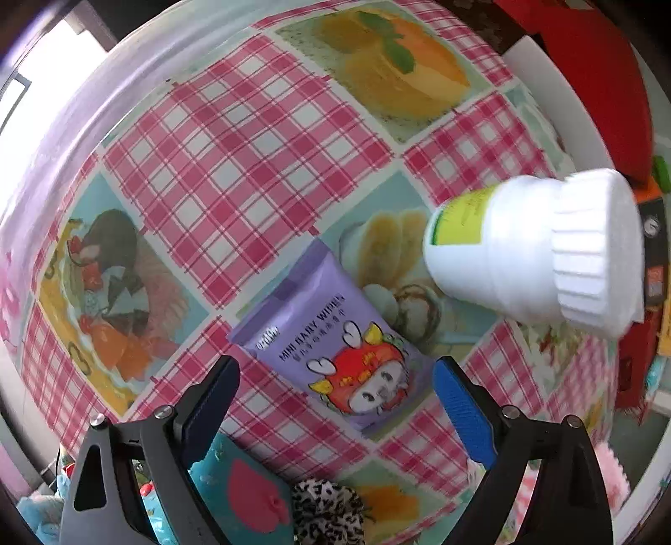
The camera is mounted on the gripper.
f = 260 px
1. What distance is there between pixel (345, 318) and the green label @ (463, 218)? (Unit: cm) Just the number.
6.4
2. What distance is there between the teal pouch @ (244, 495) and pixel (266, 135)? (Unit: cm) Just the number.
18.1
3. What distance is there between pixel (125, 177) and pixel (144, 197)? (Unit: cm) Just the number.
2.1
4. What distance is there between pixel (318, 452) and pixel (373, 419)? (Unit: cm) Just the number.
5.1
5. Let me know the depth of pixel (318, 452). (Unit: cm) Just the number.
13.3
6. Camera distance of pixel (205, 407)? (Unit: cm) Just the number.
7.5
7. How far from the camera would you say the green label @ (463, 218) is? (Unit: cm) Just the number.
9.1
